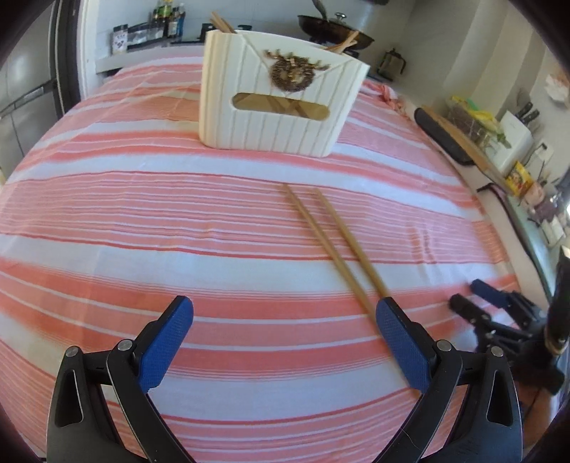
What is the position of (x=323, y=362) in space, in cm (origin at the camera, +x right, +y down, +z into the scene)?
(2.5, 7.8, 11.9)

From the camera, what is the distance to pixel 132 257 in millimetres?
127

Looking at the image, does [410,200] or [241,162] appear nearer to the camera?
[241,162]

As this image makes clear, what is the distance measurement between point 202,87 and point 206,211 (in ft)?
0.41

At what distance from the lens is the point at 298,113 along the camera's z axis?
194 mm

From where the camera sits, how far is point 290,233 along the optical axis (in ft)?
0.56

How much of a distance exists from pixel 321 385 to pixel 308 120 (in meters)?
0.23

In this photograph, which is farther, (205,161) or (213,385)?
(205,161)

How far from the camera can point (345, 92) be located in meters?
0.18

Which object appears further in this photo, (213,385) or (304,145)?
(304,145)

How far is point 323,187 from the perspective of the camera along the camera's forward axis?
21.3cm

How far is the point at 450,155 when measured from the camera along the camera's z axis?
1.275 feet

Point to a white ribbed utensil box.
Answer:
[278,95]

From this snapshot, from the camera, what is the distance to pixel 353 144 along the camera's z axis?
0.29 meters

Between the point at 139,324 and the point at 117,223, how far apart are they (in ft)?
0.27

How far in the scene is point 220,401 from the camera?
93 millimetres

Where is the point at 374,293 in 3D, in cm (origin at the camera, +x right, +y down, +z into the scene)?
(7.1, 4.4, 15.6)

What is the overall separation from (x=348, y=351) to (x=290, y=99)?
0.21 metres
